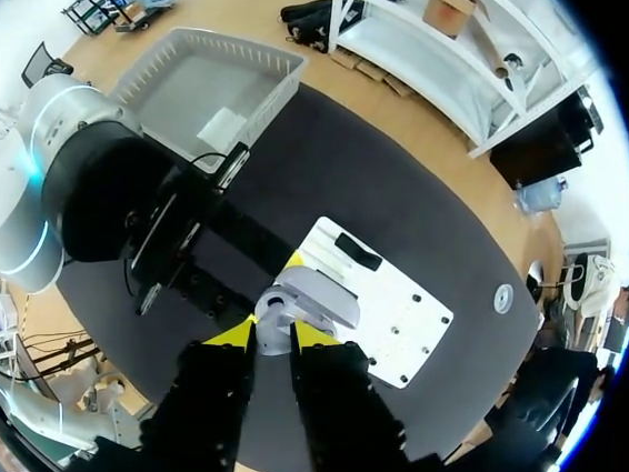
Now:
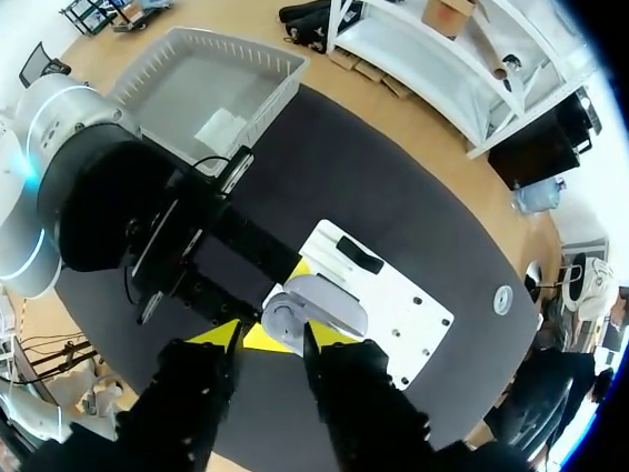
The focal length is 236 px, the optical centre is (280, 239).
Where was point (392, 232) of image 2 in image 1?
[391, 230]
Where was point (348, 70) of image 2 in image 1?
[350, 69]
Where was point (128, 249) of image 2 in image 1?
[128, 241]
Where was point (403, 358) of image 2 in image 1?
[402, 355]
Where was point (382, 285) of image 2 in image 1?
[381, 282]
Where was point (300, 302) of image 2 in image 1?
[293, 294]
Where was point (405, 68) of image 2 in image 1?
[406, 67]
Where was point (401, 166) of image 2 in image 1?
[401, 163]
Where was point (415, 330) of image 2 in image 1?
[414, 328]
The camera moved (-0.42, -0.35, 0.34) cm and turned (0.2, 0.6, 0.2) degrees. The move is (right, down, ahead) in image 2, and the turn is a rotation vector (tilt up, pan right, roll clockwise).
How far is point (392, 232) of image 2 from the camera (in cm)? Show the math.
In image 1: (391, 230)
Lens distortion: too large to triangulate
Depth by eye: about 33.6 cm
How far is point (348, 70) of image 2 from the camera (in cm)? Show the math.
In image 1: (350, 69)
Lens distortion: too large to triangulate
Depth by eye: about 115.3 cm
